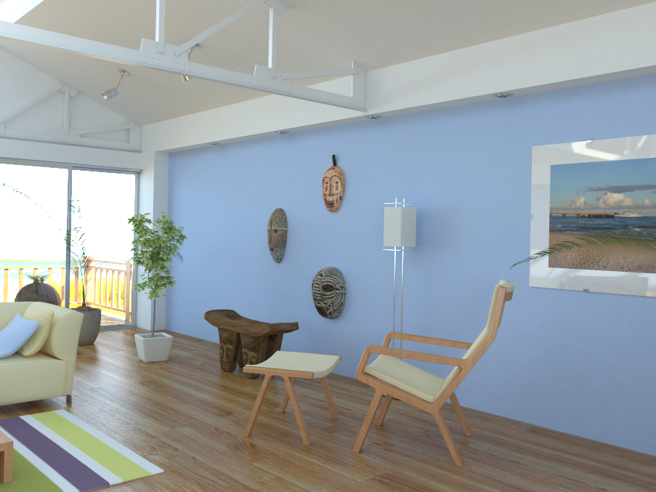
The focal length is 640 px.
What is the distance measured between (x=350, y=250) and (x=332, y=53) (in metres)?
1.66

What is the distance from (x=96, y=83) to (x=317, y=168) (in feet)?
9.89

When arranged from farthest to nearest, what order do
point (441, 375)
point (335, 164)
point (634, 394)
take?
point (335, 164) → point (441, 375) → point (634, 394)

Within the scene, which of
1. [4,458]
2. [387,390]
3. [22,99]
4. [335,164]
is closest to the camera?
[4,458]

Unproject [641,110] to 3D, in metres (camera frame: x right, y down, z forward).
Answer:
(1.84, -0.80, 3.82)

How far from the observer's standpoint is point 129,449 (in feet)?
11.8

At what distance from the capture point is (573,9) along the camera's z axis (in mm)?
3811

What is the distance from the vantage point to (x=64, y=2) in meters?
5.54

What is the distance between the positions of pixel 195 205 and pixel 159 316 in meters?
1.52

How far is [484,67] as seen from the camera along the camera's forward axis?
437cm

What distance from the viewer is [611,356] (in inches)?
155

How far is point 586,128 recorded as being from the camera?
4059 millimetres

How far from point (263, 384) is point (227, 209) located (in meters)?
3.46

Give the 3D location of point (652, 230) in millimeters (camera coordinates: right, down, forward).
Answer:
(1874, -89, 3766)

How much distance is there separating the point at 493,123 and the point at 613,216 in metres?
1.08

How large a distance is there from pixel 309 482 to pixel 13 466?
1510 mm

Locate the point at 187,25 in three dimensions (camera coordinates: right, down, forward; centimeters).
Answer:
(-117, -184, 530)

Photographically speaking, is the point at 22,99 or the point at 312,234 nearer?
the point at 312,234

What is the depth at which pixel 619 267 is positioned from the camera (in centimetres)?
391

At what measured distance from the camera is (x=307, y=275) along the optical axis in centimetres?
602

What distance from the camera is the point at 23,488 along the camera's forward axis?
9.88 feet

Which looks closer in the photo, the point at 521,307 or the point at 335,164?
the point at 521,307
